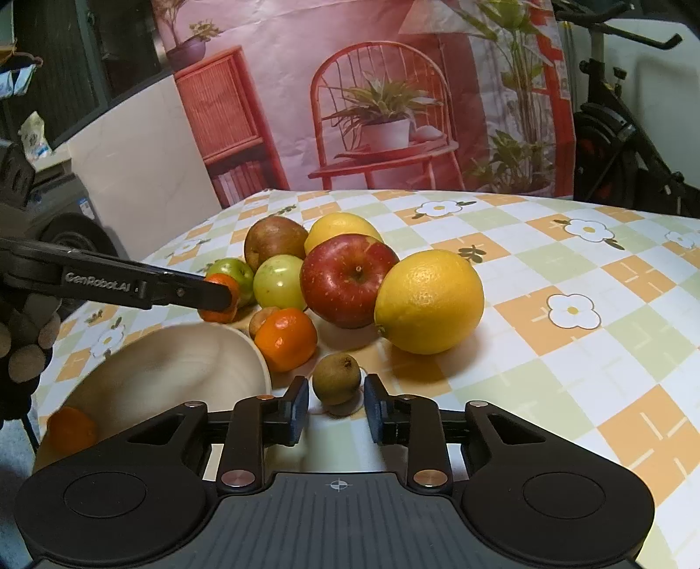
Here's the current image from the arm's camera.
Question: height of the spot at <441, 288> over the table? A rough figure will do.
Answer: roughly 5 cm

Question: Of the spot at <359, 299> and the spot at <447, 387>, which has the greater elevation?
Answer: the spot at <359, 299>

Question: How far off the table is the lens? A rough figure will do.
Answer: roughly 14 cm

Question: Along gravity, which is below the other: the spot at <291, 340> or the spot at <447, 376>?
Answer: the spot at <447, 376>

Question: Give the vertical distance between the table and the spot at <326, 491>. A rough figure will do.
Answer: roughly 8 cm

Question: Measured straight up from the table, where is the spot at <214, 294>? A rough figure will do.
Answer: roughly 5 cm

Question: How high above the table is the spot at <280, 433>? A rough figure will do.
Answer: roughly 6 cm

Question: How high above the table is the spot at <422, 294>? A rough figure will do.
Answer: roughly 4 cm

